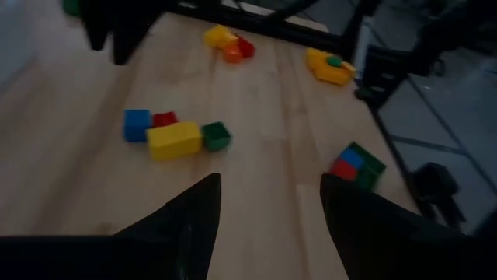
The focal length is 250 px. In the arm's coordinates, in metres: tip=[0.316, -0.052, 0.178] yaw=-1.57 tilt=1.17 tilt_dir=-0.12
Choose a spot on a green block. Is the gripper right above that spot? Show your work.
Green block: pixel (215, 136)
Where the gripper would land: below the picture
Gap right in the picture ≈ -0.019 m
Gap up in the picture ≈ 0.181 m
Picture right, in the arm's axes = (cos(yaw), sin(yaw)) = (cos(-1.57), sin(-1.57)) = (0.001, -1.000)
Picture up, in the arm's axes = (-sin(yaw), cos(yaw)) = (1.000, 0.001)
Move = gap right × picture right + gap up × picture up = -0.019 × (0.001, -1.000) + 0.181 × (1.000, 0.001) = (0.181, 0.019) m
New position = tip + move = (0.316, -0.052) + (0.181, 0.019) = (0.497, -0.033) m
Length of the move = √(0.181² + 0.019²) = 0.182 m
Lined up (within 0.02 m)? 0.182 ≥ 0.02, so no
